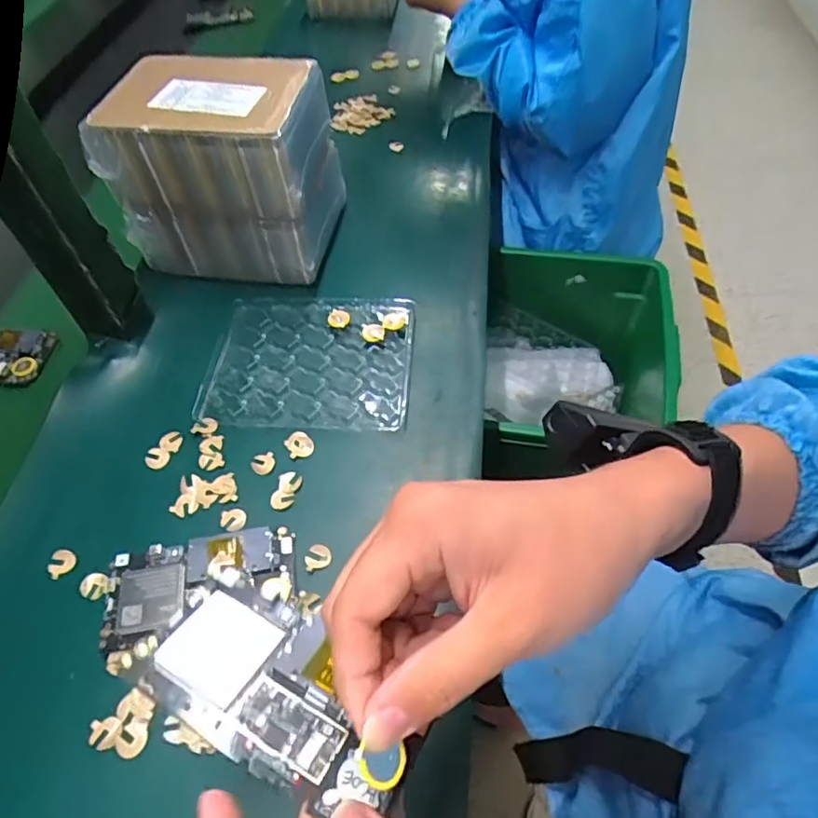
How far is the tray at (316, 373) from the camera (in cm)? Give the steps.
Edge pixels: (202, 384), (409, 388)
Real size ≈ 18.2 cm
Apparent size = √((409 - 202)² + (388 - 384)²) = 207 px
Focal length ≈ 580 px
Depth = focal length · real size / apparent size = 580 · 18.2 / 207 = 51.0 cm
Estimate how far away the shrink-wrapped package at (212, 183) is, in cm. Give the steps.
Edge pixels: (85, 163), (340, 163)
Real size ≈ 24.0 cm
Apparent size = 340 - 85 = 255 px
Depth = focal length · real size / apparent size = 580 · 24.0 / 255 = 54.6 cm
